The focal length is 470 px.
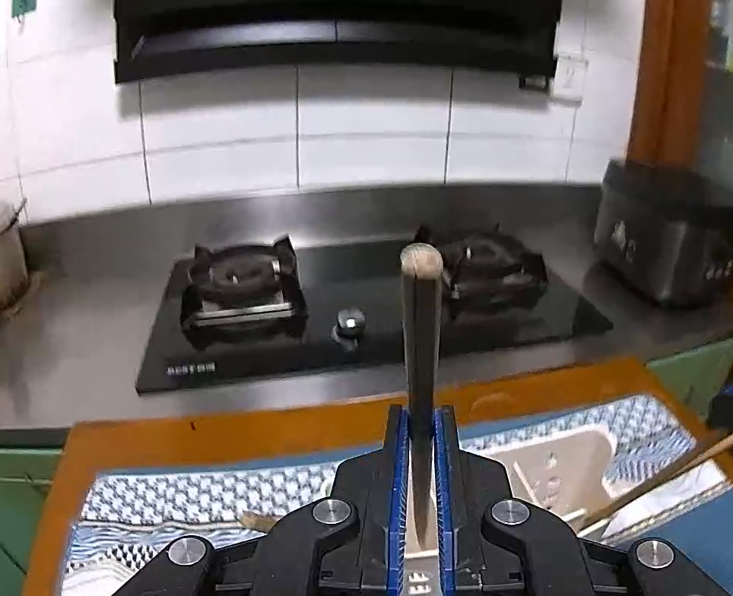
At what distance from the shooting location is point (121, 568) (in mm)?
324

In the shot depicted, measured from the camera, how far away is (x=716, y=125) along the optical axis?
81.1 cm

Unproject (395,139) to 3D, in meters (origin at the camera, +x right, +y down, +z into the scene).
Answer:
(0.057, -0.338, 0.961)

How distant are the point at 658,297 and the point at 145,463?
0.86m

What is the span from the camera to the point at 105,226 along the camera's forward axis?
89.2 cm

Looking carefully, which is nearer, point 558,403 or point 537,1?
point 558,403

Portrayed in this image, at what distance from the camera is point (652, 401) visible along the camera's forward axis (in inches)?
19.44

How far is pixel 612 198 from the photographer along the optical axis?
0.82 metres

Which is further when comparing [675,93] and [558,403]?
[675,93]

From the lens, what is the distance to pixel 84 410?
53.8 cm

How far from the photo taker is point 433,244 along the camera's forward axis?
2.850 feet

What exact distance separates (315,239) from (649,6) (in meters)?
1.03

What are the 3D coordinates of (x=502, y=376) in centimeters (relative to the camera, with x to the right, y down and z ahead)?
(18.3, 10.7, 61.1)

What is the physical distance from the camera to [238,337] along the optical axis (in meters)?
0.69

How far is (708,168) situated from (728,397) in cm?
102.2

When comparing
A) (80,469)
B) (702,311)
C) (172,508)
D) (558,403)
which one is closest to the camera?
(172,508)

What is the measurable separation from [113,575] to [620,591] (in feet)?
1.38

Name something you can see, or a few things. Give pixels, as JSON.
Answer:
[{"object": "slim dark wooden chopstick", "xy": [419, 341]}]
